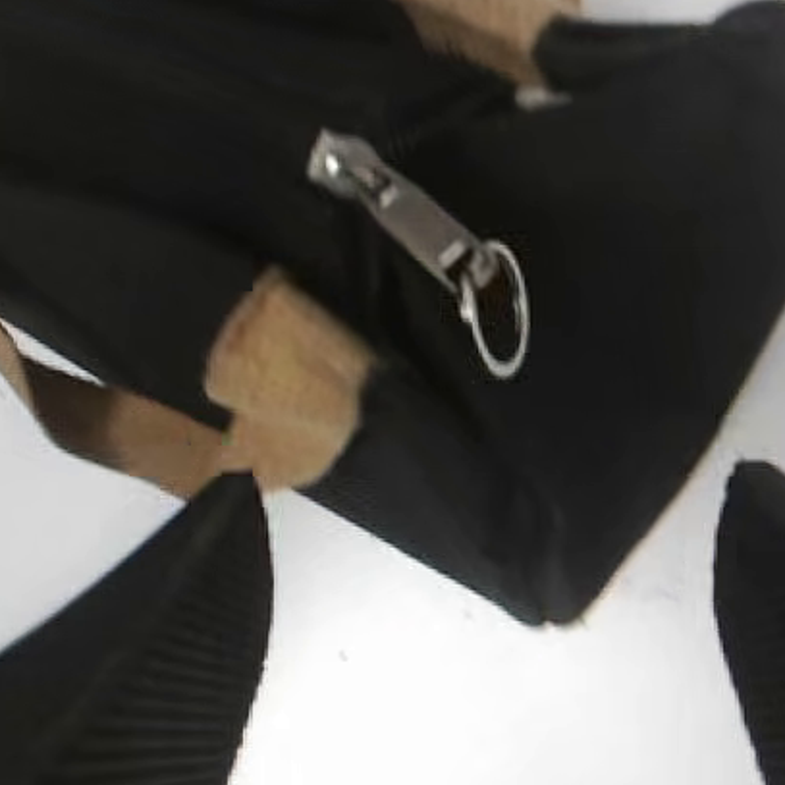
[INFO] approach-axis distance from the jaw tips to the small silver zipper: 1.3 inches
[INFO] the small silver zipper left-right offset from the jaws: Left by 0.4 inches
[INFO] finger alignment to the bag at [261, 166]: Left by 1.3 inches, up by 1.6 inches
